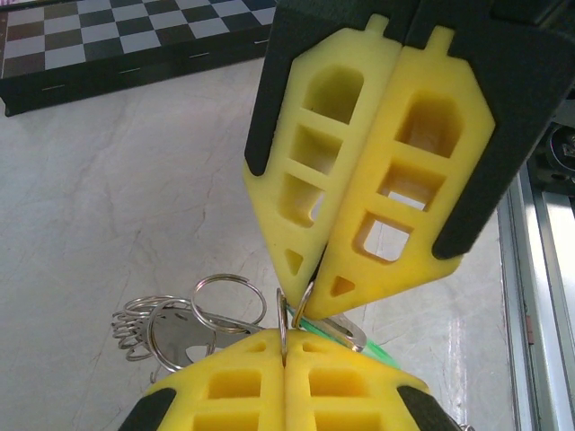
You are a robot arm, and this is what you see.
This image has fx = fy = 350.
Input: Which one is closer up, the spot at pixel (493,391) or the spot at pixel (367,187)?
Output: the spot at pixel (367,187)
Input: Which one is closer up, the spot at pixel (354,267) or the spot at pixel (463,271)?
Output: the spot at pixel (354,267)
Input: Which one is closer up, the spot at pixel (546,192) or the spot at pixel (176,34)?
Output: the spot at pixel (546,192)
Input: How far does the camera sit from the spot at pixel (172,219)?
Output: about 29.2cm
